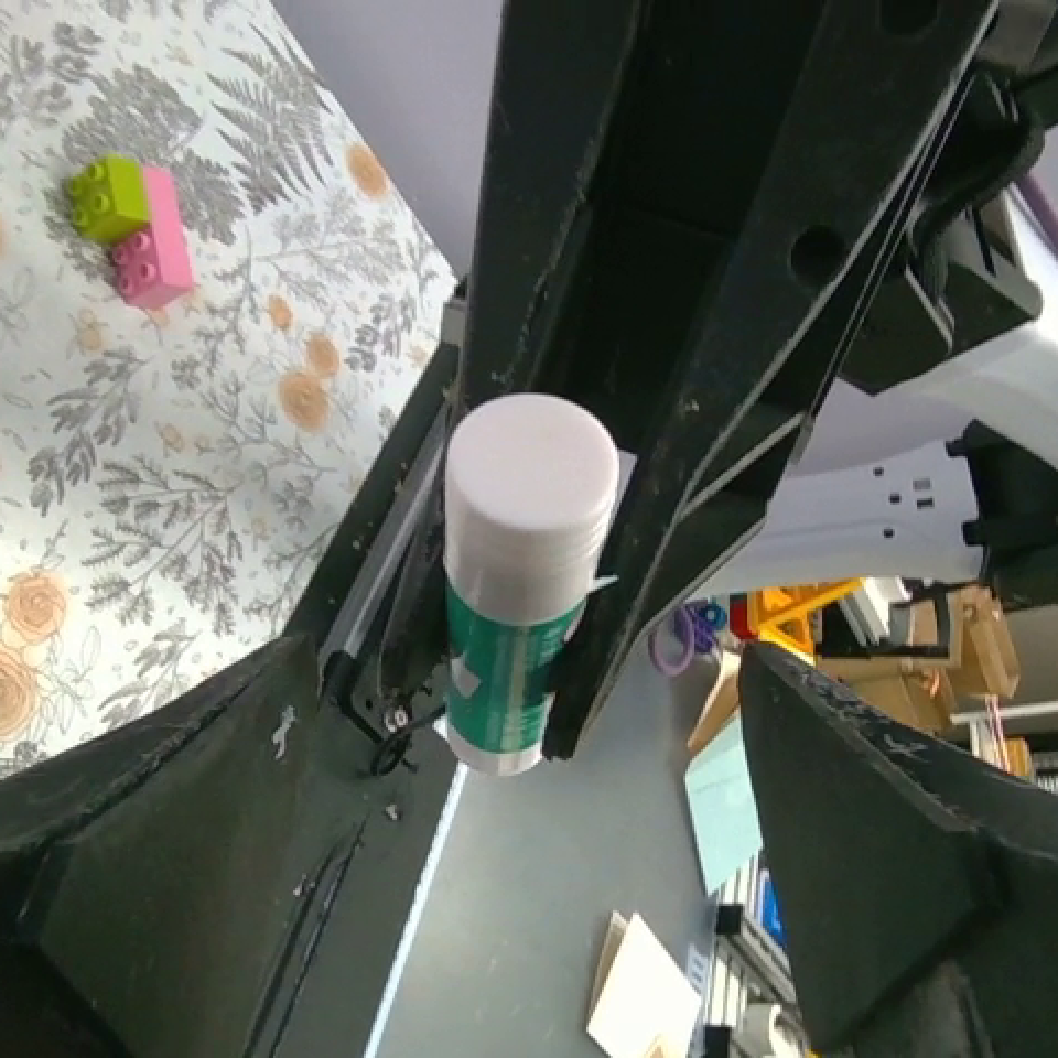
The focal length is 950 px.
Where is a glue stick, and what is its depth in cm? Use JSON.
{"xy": [527, 450], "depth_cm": 10.8}
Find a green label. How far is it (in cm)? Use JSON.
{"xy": [501, 651], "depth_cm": 12.6}
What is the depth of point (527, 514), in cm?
10.3
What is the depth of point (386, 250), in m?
0.693
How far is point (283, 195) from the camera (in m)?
0.612
